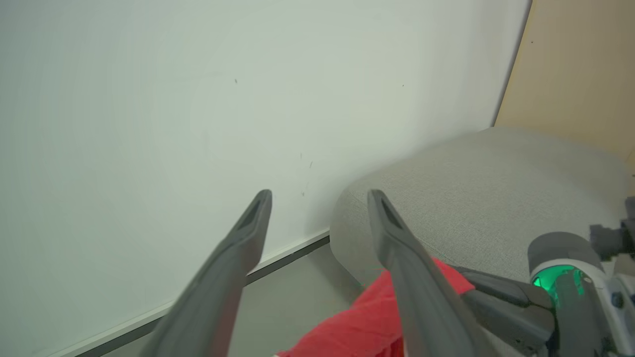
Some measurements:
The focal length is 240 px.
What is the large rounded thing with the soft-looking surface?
It looks like a padded grey seat or cushion, such as a pouf.

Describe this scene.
A wrist or hand-held camera looks past two dark gripper fingers towards a plain white wall and the floor. A large grey cushioned seat sits by the wall, with a tan panel behind it. Something red like cloth is near the gripper, and mechanical parts with a green glow are at the right.

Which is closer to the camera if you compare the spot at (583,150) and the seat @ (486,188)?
the seat @ (486,188)

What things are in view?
Gripper fingers, red cloth-like item, grey cushioned seat, white wall, floor, tan panel, mechanical parts with a green glow

